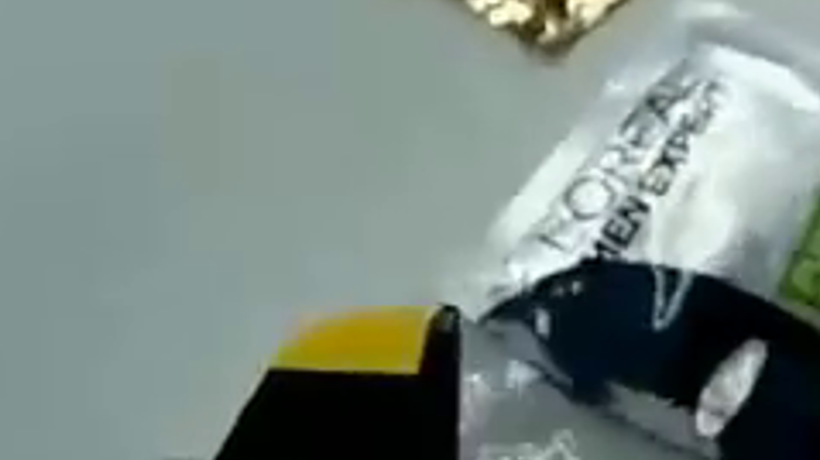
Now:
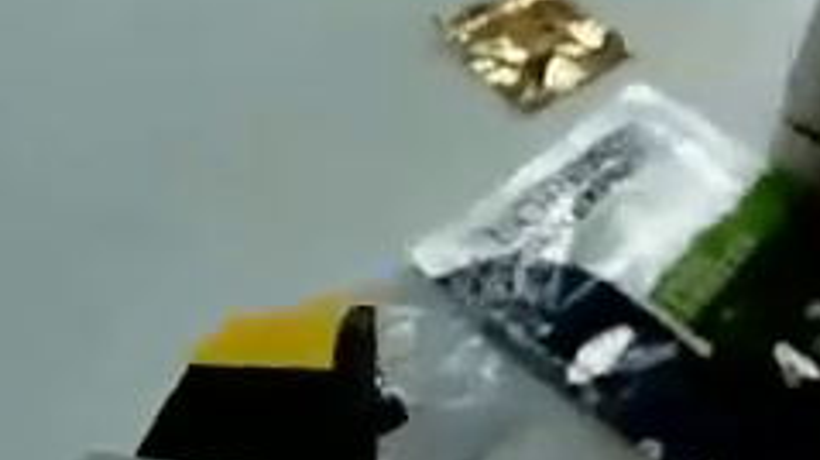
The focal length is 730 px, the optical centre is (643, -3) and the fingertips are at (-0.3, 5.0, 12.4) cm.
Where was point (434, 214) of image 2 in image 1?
[462, 218]
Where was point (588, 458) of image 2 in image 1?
out of view
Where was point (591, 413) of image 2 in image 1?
out of view
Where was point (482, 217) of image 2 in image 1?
[525, 218]
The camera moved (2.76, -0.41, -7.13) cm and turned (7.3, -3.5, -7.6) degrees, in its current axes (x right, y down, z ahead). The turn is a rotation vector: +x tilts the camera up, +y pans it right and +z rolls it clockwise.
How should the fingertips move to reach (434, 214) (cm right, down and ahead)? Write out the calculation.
Match in image 1: (462, 218)
Lens distortion: large, but it has little effect on this depth
Corrected for the turn = (462, 218) rotated by (-7.3, 3.5, 7.6) degrees = (467, 295)
Shift in y = 295 − 214 = 81 px
Pixels from centre = 295 − (-3) = 298 px
Depth = (focal length × move down − pixels from centre × move ahead) ÷ shift = (730 × (-0.41) − 298 × (-7.13)) ÷ 81 = (-299.3 − (-2124.74)) ÷ 81 = 1825.44 ÷ 81 = 22.5 cm
Right of the camera ≈ -6.9 cm
Down from the camera ≈ 7.1 cm
From the fingertips = (right, down, depth) − fingertips = (-6.9, 7.1, 22.5) − (-0.3, 5.0, 12.4) = (-6.6, 2.1, 10.1) cm
Between the fingers? no
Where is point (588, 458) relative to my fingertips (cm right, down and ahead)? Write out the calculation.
Match in image 1: out of view, so can't triangulate
Depth ≈ 17.2 cm
Right of the camera ≈ -1.5 cm
Down from the camera ≈ 12.7 cm
From the fingertips = (right, down, depth) − fingertips = (-1.5, 12.7, 17.2) − (-0.3, 5.0, 12.4) = (-1.2, 7.7, 4.8) cm
Between the fingers? no
